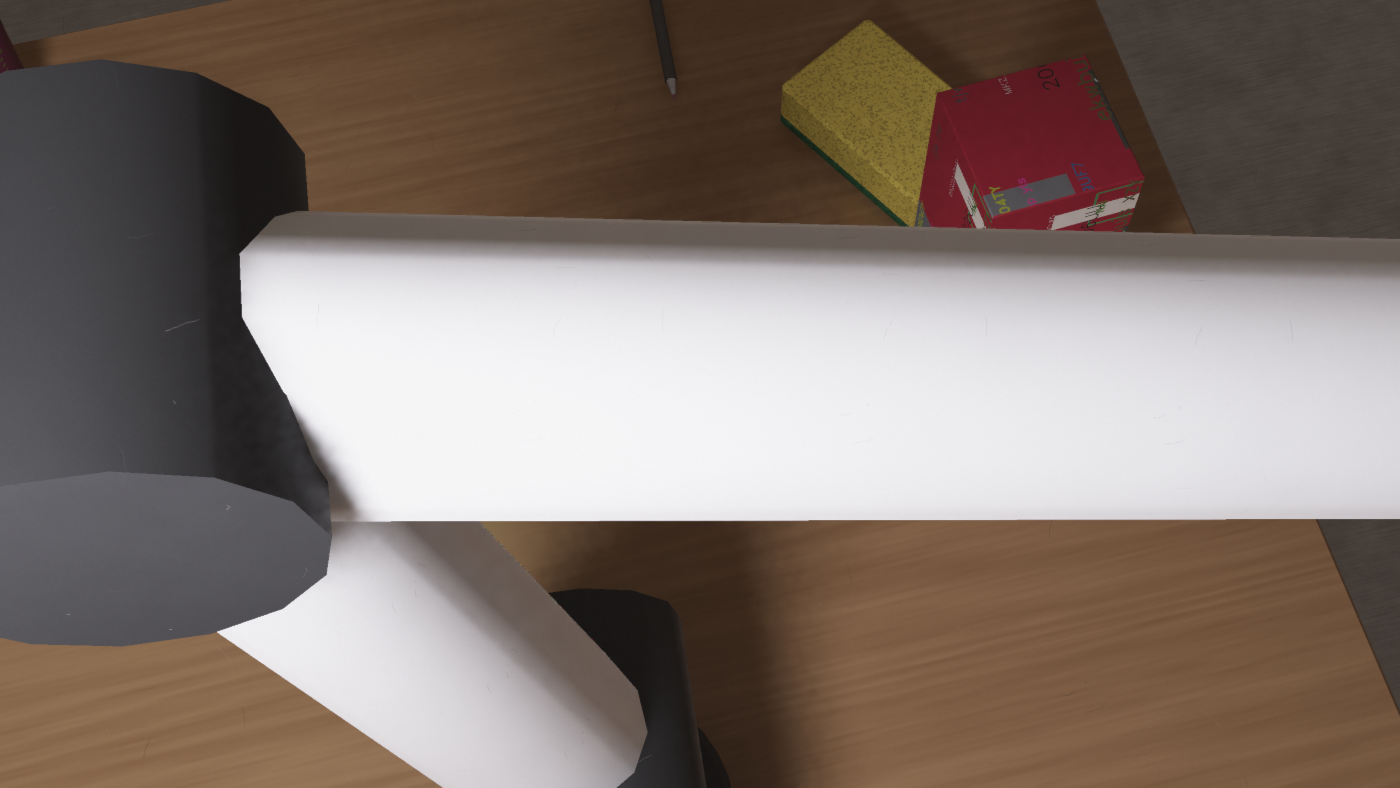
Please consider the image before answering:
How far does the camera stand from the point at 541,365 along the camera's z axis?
1.698ft

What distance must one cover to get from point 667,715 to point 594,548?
0.710 ft

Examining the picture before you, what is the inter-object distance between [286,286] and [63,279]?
53mm

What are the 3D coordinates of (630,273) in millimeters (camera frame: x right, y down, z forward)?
(-18, -31, 530)

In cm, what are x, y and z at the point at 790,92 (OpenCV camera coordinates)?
(5.0, -16.6, 115.5)

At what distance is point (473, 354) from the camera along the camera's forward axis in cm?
51.5

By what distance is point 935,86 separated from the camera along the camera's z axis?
3.790 feet

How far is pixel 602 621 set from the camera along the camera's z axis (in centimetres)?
86.4

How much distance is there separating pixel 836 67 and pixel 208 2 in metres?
1.019

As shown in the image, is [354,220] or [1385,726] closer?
[354,220]

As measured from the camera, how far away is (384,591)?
2.028 feet

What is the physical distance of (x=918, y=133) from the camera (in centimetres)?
114.1

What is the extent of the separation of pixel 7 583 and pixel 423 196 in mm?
673

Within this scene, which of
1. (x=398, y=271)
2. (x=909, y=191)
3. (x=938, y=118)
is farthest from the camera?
(x=909, y=191)

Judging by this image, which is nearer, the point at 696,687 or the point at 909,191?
the point at 696,687

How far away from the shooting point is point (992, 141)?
952 millimetres

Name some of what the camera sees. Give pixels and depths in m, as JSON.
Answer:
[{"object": "sponge", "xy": [868, 116], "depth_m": 1.146}]

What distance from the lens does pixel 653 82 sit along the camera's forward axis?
1199 millimetres
